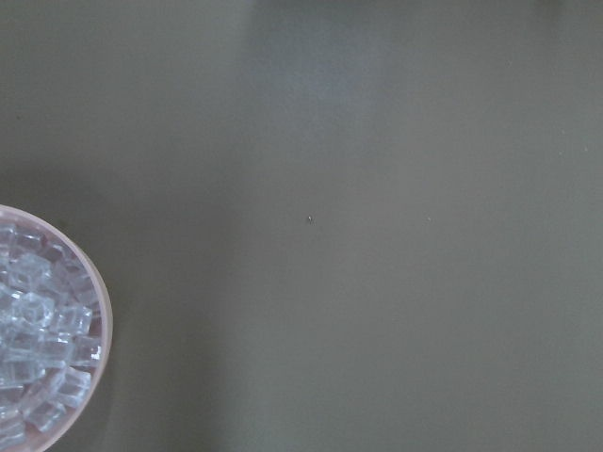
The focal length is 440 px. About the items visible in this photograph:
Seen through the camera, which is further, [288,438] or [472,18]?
[472,18]

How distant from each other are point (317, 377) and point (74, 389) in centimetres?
21.1

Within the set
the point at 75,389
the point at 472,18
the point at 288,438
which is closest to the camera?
the point at 75,389

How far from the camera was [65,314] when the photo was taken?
357 millimetres

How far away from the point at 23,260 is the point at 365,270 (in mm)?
306

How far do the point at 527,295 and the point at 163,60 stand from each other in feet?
1.47

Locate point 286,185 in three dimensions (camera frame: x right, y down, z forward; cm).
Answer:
(-1.6, -3.9, 44.4)

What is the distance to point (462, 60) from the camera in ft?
1.56

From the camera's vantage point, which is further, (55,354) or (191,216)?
(191,216)

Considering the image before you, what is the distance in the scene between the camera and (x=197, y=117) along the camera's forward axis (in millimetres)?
442

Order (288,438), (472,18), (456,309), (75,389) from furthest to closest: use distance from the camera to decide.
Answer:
(472,18) → (456,309) → (288,438) → (75,389)

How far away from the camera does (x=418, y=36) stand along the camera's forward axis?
1.558 ft

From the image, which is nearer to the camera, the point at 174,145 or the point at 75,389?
the point at 75,389

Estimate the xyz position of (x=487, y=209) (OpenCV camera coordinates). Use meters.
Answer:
(0.195, -0.016, 0.461)

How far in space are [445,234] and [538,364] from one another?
16.4cm

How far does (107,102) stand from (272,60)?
0.564ft

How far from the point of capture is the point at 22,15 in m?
0.44

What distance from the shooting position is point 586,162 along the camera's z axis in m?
0.48

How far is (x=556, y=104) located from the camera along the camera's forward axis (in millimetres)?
481

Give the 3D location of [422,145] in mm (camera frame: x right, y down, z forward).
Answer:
(127, -84, 462)

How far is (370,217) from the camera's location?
448 millimetres

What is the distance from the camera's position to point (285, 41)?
46.0 centimetres

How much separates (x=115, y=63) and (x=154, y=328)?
268 millimetres
